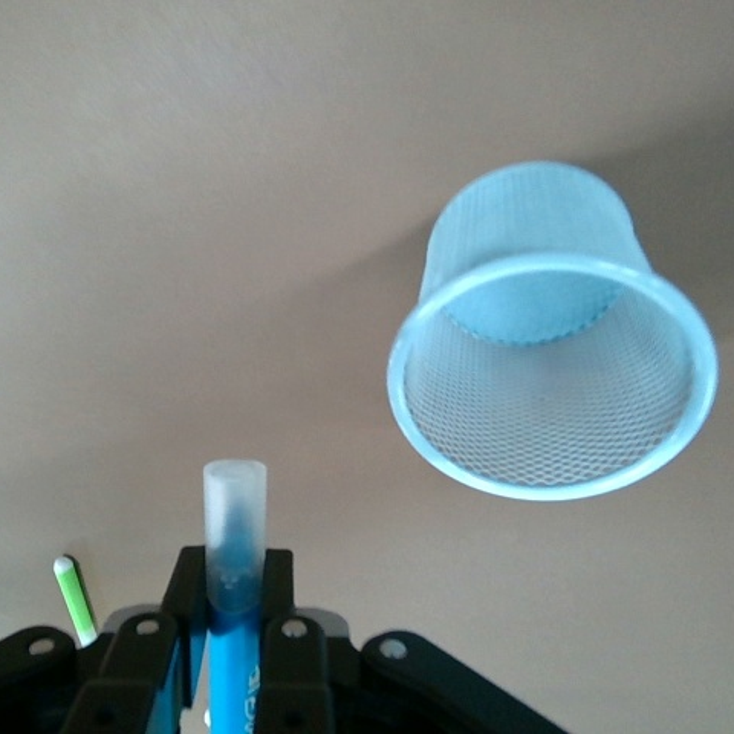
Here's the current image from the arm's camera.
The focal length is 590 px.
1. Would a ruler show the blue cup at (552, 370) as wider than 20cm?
No.
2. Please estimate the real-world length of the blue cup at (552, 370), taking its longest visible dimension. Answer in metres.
0.122m, roughly.
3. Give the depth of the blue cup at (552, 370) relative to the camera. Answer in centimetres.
Around 25.0cm.
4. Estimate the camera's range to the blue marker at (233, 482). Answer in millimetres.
135mm, roughly.
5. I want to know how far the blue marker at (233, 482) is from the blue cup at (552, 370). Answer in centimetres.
About 17.2cm, straight-line.
